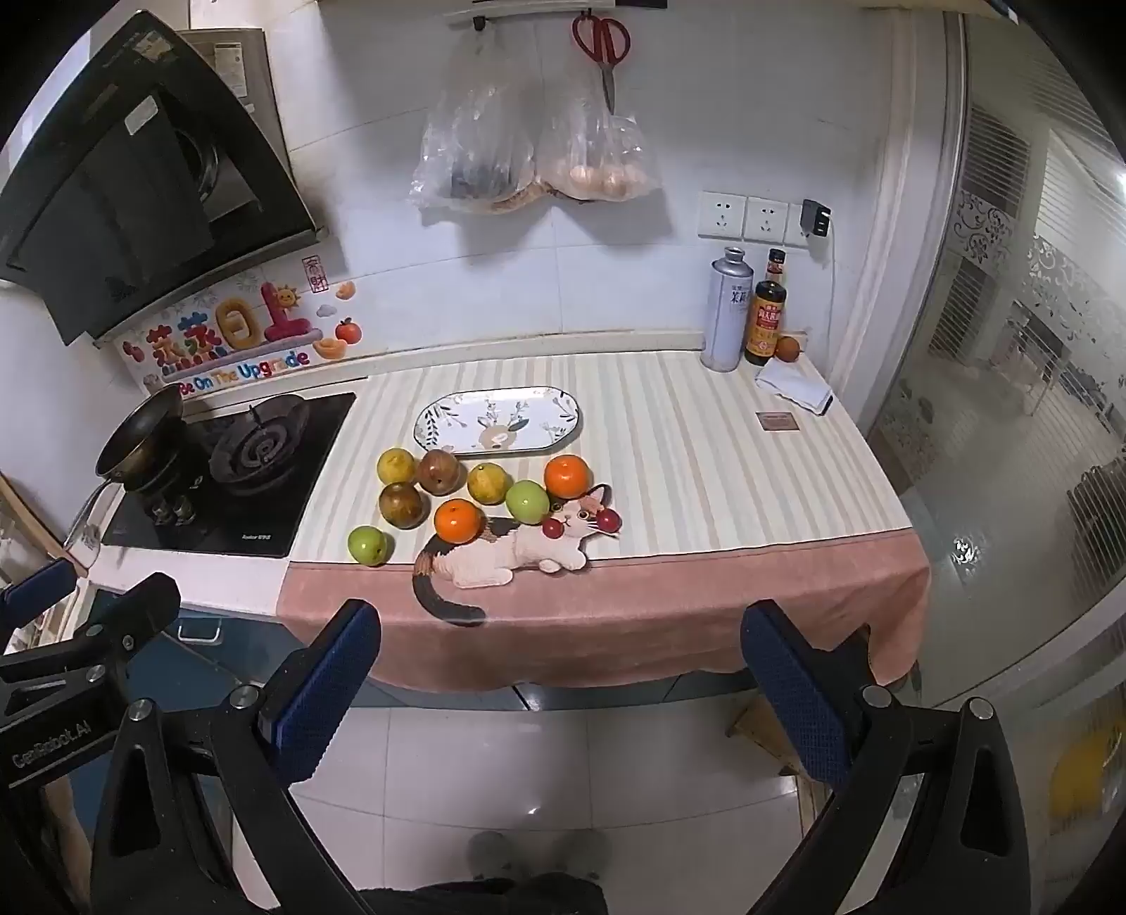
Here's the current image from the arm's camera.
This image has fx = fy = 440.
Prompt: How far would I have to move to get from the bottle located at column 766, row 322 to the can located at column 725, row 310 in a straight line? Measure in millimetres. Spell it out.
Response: one hundred five millimetres

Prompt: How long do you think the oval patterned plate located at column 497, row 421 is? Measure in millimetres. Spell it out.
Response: two hundred ninety millimetres

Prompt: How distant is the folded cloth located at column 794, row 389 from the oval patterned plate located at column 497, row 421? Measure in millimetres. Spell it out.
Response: five hundred sixty-five millimetres

